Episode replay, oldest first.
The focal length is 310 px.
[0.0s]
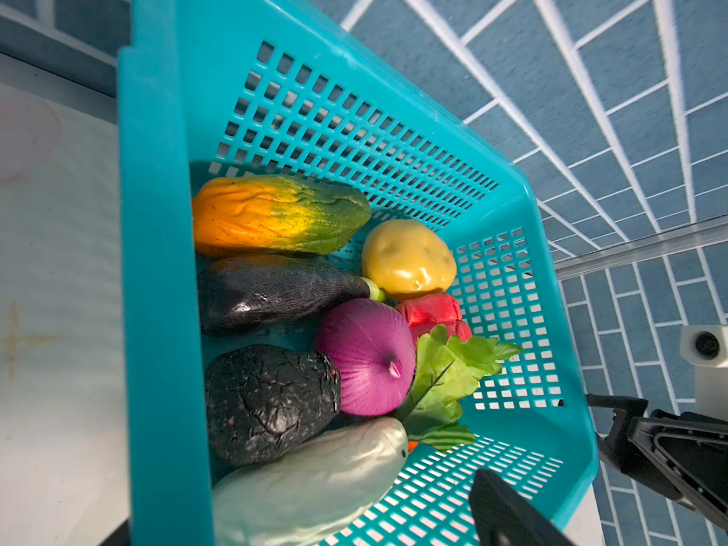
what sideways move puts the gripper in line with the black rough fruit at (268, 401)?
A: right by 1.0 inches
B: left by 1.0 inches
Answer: B: left by 1.0 inches
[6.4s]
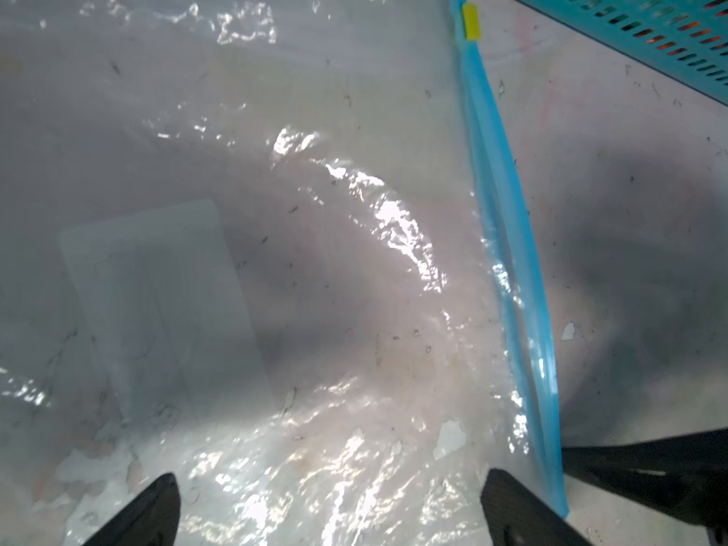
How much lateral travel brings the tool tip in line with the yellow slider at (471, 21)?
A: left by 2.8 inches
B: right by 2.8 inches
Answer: B: right by 2.8 inches
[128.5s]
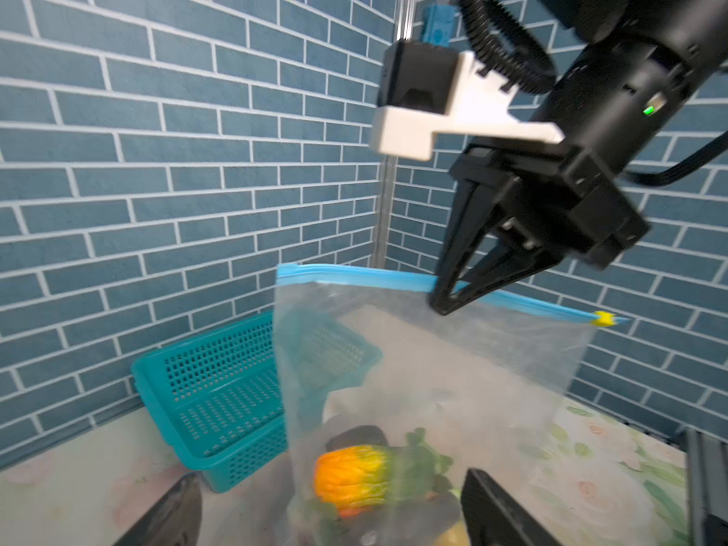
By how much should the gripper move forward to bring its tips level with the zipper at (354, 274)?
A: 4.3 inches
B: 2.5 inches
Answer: A: 4.3 inches
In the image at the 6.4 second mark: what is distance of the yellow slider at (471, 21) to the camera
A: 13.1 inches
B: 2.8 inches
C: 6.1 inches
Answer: C: 6.1 inches
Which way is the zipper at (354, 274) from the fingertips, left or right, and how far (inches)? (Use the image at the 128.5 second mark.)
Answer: Right by 0.6 inches
